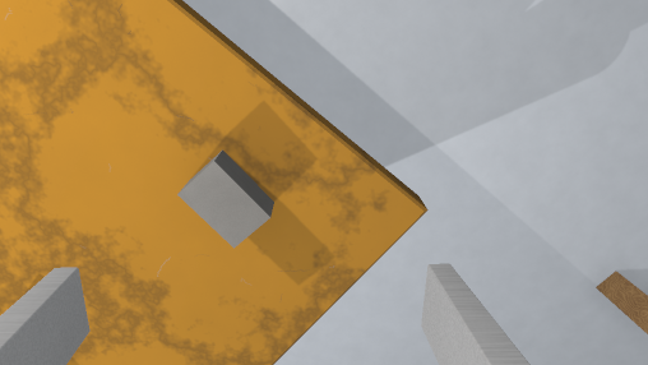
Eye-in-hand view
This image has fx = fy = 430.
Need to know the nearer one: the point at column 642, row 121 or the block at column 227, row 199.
The block at column 227, row 199 is closer.
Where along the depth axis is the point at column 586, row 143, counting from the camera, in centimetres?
Its depth is about 114.1 centimetres.
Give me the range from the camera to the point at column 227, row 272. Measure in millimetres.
I'd say 295 millimetres.
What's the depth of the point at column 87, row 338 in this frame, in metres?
Its depth is about 0.310 metres.
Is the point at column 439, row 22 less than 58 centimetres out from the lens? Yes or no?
No
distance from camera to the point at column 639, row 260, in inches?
The camera is 49.7 inches from the point at column 639, row 260.
